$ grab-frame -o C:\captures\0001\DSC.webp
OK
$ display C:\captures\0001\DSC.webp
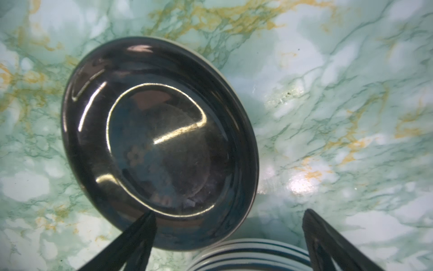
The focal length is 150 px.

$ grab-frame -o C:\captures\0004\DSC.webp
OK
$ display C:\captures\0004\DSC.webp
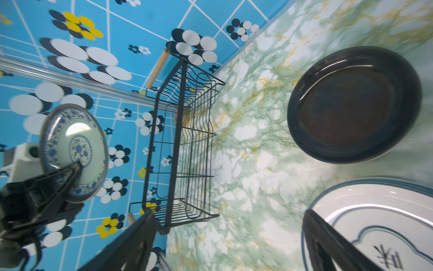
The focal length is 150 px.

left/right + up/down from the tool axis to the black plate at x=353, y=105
Right 0.171 metres, then up 0.025 metres
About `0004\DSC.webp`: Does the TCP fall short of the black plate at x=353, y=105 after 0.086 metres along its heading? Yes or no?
Yes
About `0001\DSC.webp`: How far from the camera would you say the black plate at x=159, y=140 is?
0.115 metres
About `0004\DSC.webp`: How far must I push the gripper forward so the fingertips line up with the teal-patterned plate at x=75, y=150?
0.164 metres
